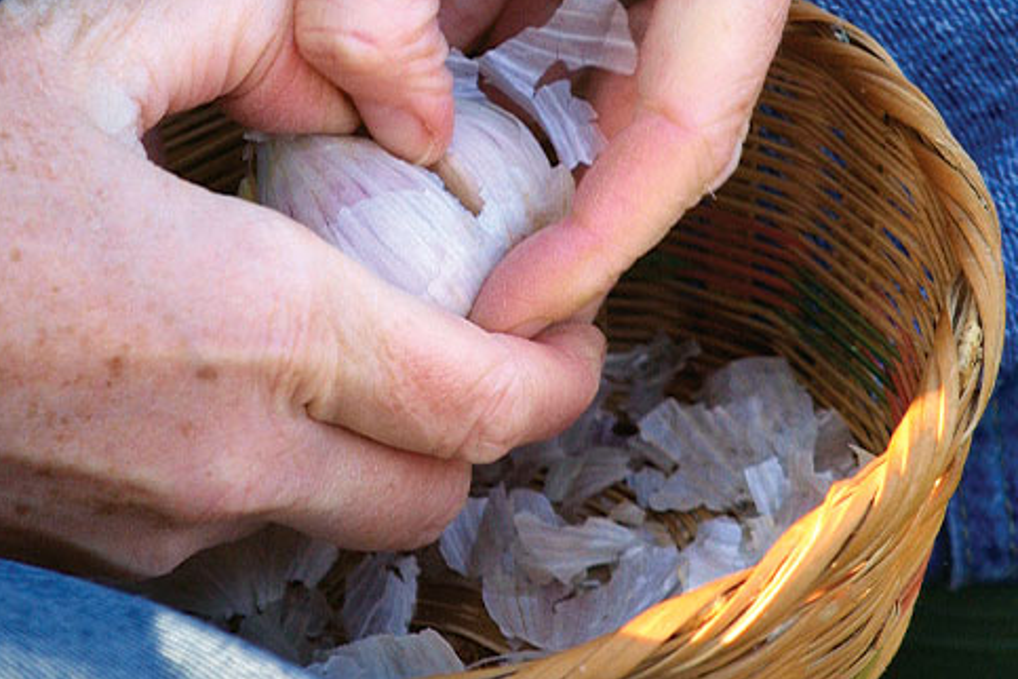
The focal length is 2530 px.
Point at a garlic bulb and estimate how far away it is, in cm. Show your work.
Pixel: (471, 173)
Opposite edges: (331, 241), (635, 51)
Apparent size = √((635 - 331)² + (241 - 51)²) = 358 px
True size ≈ 6.9 cm
Distance from the camera = focal length × true size / apparent size = 2530 × 6.9 / 358 = 48.8 cm
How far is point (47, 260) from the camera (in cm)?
42.1
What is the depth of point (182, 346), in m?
0.428
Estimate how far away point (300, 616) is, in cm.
50.8
